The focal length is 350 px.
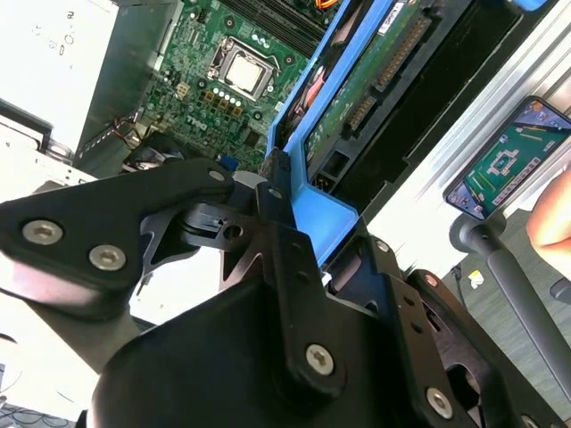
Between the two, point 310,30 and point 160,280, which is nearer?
point 310,30

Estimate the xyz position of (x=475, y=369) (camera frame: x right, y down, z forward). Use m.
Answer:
(0.051, 0.042, 0.093)

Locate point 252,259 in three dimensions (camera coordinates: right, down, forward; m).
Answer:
(-0.009, 0.013, 0.097)

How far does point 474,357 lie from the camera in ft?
0.310

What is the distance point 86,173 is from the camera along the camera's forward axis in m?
0.329

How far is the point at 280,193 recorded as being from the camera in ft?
0.390

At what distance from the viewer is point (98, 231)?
0.232 ft

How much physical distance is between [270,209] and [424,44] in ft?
0.233

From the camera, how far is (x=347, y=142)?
4.99 inches

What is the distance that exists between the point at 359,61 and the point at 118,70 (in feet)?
0.842

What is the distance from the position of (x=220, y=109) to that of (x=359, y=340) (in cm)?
39.0

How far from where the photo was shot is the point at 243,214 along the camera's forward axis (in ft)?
0.353

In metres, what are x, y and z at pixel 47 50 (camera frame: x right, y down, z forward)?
(-0.180, -0.123, 0.266)

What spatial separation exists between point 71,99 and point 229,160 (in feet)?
0.667

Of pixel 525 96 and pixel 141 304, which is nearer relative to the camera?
pixel 525 96

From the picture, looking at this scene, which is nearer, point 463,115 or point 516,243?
point 463,115

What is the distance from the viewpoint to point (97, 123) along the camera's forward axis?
1.071 feet

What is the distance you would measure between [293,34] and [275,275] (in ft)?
1.183

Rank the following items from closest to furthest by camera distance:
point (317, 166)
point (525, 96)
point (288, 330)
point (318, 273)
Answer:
point (288, 330)
point (318, 273)
point (317, 166)
point (525, 96)

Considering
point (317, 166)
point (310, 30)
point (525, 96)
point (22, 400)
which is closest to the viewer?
point (317, 166)

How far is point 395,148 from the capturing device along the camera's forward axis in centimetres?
12.5

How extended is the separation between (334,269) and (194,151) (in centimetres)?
32.0

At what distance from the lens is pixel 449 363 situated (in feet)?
0.327
